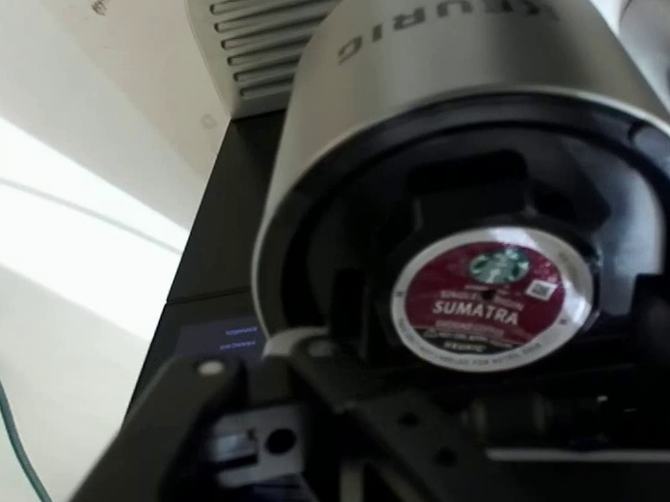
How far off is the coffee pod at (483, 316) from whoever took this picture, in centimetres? 17.2 centimetres
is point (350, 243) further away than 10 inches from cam no
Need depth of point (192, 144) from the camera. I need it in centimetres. 48.6 centimetres
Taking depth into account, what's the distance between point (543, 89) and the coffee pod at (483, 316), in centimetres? 6.4 centimetres
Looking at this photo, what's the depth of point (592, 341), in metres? 0.186 metres
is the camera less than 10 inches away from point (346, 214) yes
